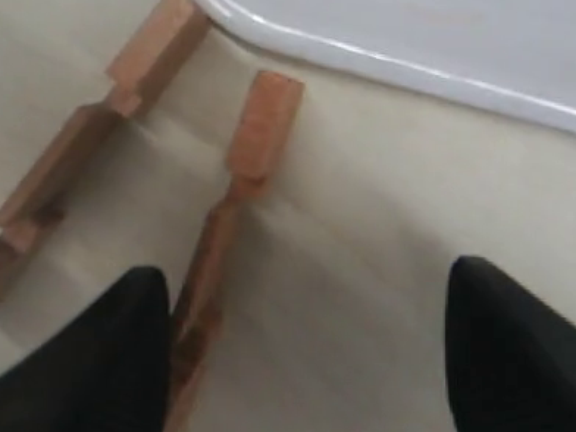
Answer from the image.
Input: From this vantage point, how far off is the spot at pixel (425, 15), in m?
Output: approximately 0.138 m
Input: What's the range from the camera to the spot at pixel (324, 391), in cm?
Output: approximately 15.3 cm
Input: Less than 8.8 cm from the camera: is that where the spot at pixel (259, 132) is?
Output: no
